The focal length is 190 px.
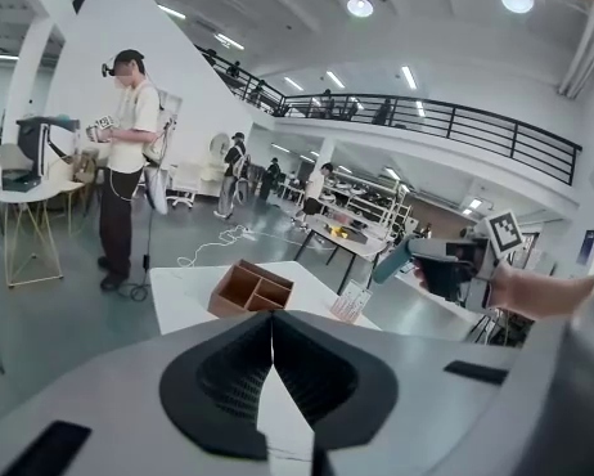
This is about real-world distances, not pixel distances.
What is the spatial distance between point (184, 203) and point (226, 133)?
1.754m

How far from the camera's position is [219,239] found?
8.316 ft

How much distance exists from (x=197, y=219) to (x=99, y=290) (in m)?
1.956

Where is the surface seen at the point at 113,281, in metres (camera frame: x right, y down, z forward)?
(-1.390, 0.380, 1.109)

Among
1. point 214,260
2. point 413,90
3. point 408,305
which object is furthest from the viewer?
point 413,90

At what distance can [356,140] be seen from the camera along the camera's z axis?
3996 millimetres

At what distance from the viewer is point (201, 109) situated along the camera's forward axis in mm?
2892

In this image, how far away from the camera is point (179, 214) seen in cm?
273.2

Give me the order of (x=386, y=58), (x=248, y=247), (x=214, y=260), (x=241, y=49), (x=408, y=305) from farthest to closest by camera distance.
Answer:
1. (x=241, y=49)
2. (x=386, y=58)
3. (x=408, y=305)
4. (x=248, y=247)
5. (x=214, y=260)

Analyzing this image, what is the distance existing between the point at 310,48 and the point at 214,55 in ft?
9.358

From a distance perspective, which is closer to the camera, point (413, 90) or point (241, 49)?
point (413, 90)

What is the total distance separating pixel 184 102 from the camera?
259.0 cm

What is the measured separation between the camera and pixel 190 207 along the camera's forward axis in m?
3.150

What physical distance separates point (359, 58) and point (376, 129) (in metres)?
2.537

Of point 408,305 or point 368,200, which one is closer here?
point 408,305

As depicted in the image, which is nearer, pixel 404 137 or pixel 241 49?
pixel 404 137

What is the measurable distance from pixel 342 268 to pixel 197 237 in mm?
2338

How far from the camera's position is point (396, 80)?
14.066 feet

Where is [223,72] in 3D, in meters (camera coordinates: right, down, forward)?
(-1.909, -4.550, 3.971)

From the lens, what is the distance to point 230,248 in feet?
8.010

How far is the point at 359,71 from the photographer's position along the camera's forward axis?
4622mm

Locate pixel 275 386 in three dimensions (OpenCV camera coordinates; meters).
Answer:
(-0.040, 0.360, 0.414)

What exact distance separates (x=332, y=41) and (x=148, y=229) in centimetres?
628.4
